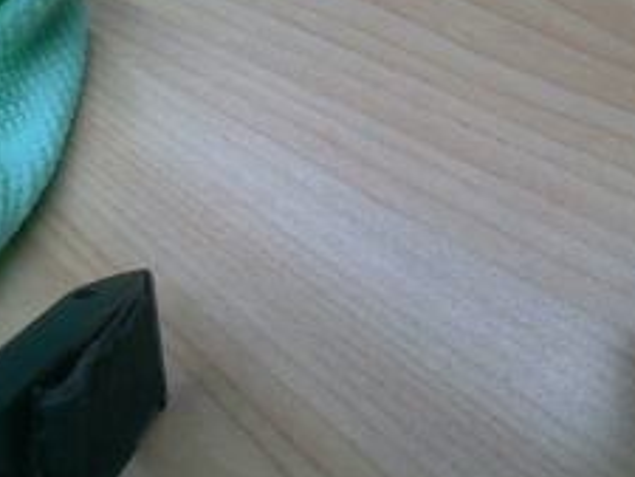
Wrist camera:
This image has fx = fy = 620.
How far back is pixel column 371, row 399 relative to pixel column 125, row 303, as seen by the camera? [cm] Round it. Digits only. 2
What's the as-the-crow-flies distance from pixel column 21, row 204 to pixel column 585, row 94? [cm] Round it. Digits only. 12
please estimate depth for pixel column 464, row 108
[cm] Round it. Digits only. 13
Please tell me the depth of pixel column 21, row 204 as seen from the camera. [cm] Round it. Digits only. 12
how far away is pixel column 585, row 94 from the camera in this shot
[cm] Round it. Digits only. 13
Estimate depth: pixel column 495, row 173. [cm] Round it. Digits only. 12
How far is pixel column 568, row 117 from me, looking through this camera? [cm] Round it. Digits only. 13
